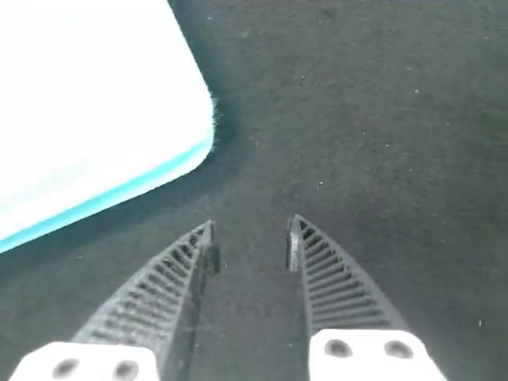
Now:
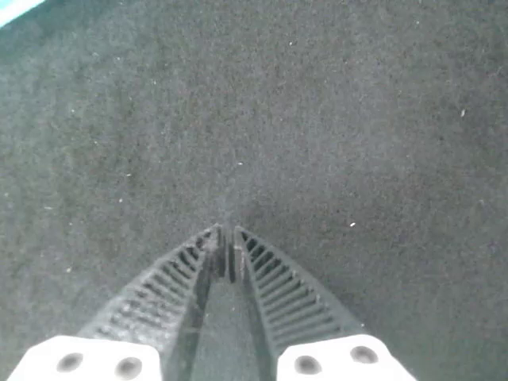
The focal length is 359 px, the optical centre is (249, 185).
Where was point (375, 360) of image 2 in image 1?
on the gripper
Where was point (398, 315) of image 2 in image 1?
out of view
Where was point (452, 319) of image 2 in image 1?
out of view
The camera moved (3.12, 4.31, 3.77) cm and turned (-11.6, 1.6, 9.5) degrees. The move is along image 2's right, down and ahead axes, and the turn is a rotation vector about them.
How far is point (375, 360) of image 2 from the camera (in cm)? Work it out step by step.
Same point in image 1: it moves with the camera, so can't triangulate
Estimated depth ≈ 7.6 cm
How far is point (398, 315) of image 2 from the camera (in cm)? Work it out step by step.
Same point in image 1: out of view, so can't triangulate
Estimated depth ≈ 13.4 cm
